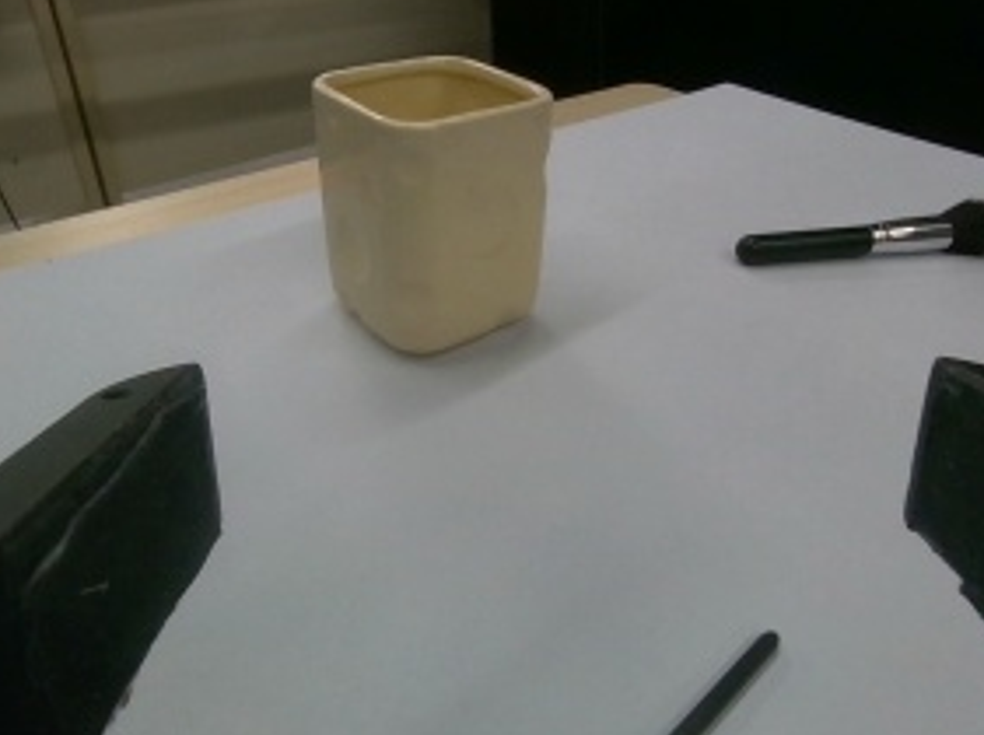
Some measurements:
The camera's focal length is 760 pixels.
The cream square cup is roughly 4 inches across.
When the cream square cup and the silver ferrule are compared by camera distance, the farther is the silver ferrule.
